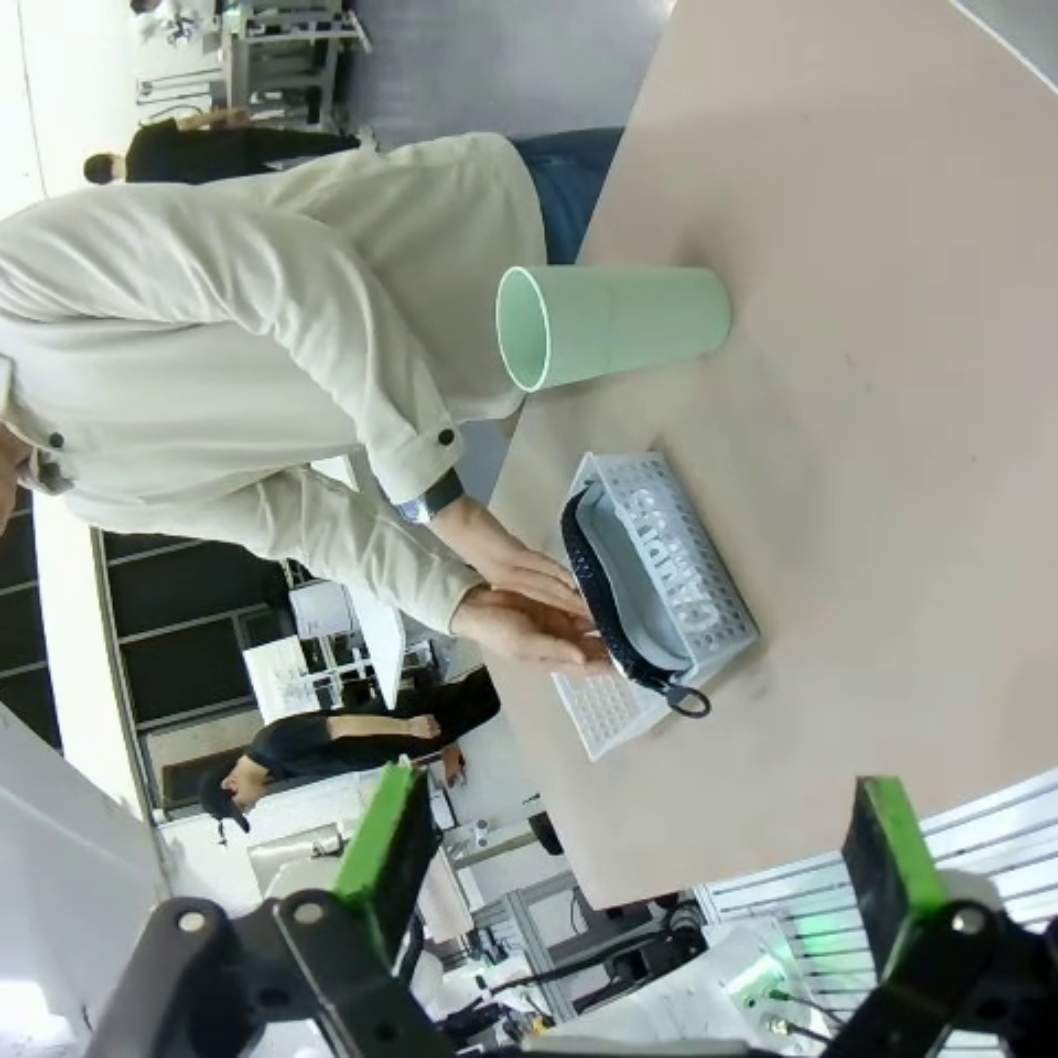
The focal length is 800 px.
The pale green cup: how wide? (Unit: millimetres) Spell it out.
sixty-six millimetres

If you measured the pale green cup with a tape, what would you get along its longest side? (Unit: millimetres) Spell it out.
one hundred fifty-nine millimetres

